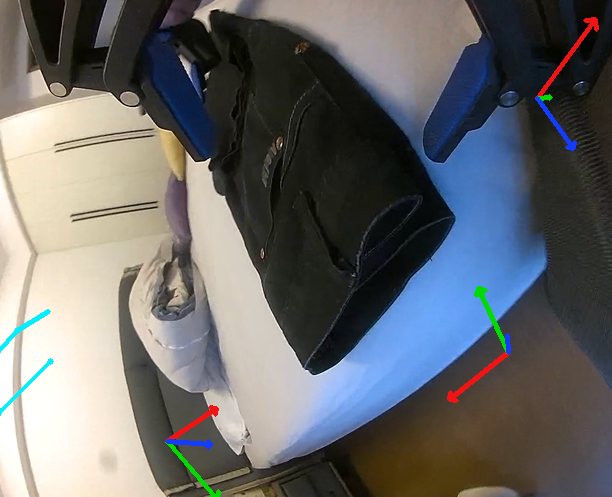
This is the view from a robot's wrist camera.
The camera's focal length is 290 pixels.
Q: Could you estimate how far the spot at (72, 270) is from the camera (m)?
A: 2.31 m
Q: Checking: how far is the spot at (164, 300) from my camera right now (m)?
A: 1.19 m
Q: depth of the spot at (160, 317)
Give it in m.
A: 1.10 m
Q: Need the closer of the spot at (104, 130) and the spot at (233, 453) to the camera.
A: the spot at (233, 453)
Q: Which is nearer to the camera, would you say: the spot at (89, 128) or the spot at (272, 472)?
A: the spot at (272, 472)
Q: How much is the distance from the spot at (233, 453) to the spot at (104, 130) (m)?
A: 3.00 m
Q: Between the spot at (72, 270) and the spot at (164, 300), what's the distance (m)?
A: 2.15 m
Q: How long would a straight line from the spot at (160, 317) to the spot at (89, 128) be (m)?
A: 2.37 m
